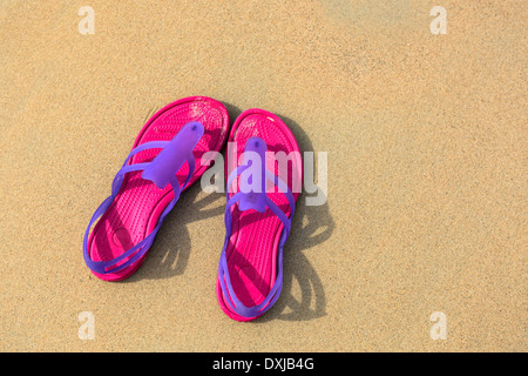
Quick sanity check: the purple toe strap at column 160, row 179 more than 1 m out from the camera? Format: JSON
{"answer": false}
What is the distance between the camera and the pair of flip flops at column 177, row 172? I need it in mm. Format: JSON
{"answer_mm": 697}
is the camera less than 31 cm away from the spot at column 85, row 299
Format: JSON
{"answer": false}
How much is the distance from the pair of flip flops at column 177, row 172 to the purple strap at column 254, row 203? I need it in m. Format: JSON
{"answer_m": 0.131}
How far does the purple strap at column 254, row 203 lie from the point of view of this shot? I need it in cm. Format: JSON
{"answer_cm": 62.0}
